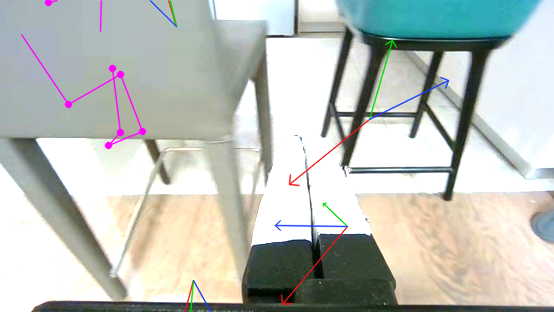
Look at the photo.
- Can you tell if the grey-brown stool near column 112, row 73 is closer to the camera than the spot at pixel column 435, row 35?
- yes
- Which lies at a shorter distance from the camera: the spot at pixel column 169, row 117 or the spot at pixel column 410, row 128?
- the spot at pixel column 169, row 117
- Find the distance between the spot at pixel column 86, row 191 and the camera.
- around 103.5 cm
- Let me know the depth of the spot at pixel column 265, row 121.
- around 83.0 cm
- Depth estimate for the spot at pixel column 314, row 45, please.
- around 218.3 cm
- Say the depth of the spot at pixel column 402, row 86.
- around 165.6 cm
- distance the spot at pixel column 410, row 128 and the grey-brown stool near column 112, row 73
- around 131.5 cm
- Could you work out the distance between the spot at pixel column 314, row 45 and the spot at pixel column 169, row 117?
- around 205.2 cm
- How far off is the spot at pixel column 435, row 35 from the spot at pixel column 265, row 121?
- around 47.1 cm
